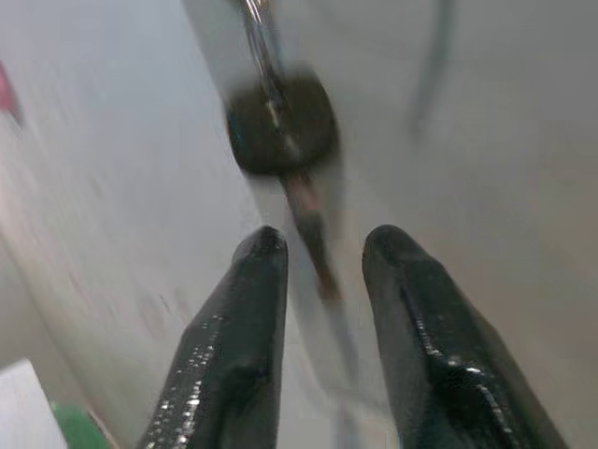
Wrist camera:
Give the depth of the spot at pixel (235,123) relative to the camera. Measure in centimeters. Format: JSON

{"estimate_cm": 12.8}

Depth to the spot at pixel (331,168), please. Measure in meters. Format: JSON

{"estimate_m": 0.117}

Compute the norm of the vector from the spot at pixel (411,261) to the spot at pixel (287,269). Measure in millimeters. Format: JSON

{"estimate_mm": 30}

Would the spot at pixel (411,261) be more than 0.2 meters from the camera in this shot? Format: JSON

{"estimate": false}

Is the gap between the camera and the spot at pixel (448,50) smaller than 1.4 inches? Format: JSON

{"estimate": false}

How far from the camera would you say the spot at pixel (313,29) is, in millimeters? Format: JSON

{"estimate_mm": 103}

